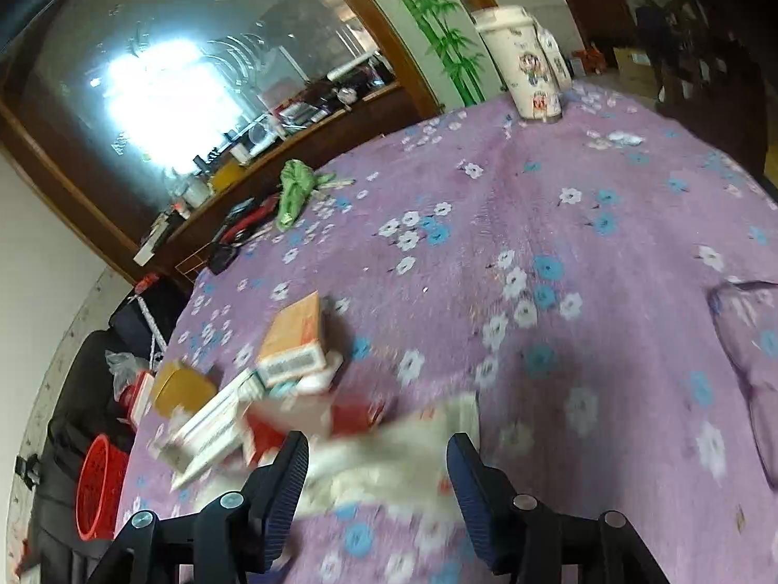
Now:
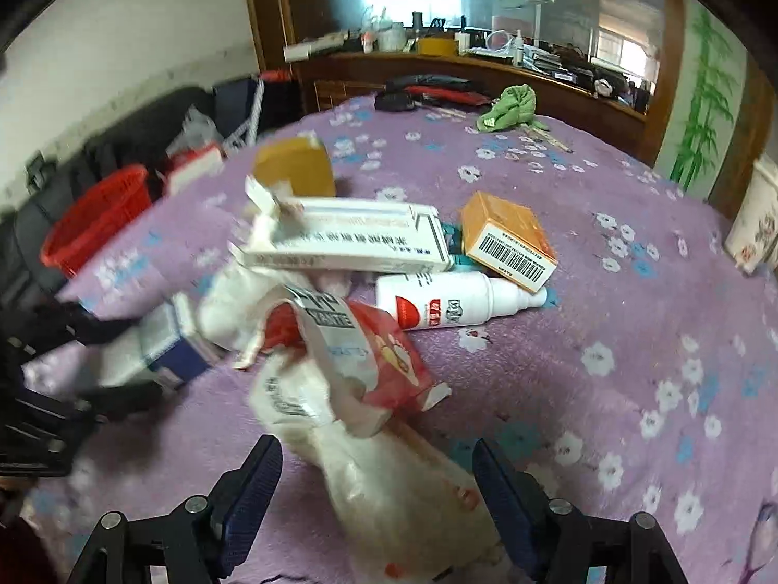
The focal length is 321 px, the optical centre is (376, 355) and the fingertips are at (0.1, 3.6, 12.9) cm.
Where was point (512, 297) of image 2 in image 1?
[316, 383]
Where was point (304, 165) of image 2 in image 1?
[181, 384]
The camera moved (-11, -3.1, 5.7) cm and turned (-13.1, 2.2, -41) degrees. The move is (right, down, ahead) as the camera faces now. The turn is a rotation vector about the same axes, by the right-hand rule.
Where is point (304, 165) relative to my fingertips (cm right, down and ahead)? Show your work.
Match in image 1: (181, 384)
Lens distortion: too large to triangulate
Estimated depth ≈ 21.1 cm
Right of the camera ≈ -5.5 cm
Down from the camera ≈ -14.7 cm
Offset = (right, down, depth) - fingertips = (-5.5, -14.7, 21.1) - (0.1, 3.6, 12.9) = (-5.6, -18.3, 8.2) cm
Between the fingers? no
